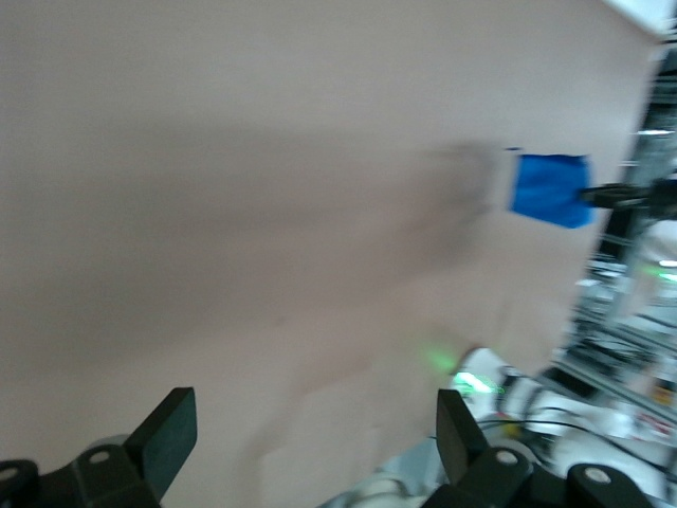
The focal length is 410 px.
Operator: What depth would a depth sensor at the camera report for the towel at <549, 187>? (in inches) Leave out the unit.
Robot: 30.4
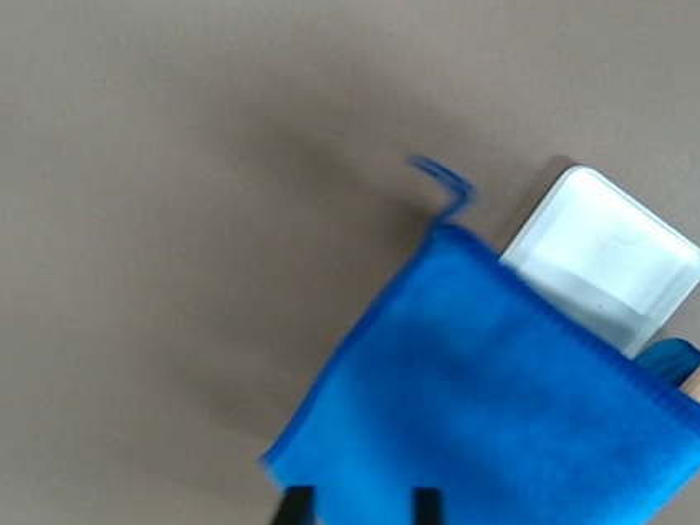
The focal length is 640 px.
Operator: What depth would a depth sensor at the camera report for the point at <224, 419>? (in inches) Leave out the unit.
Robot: 14.1
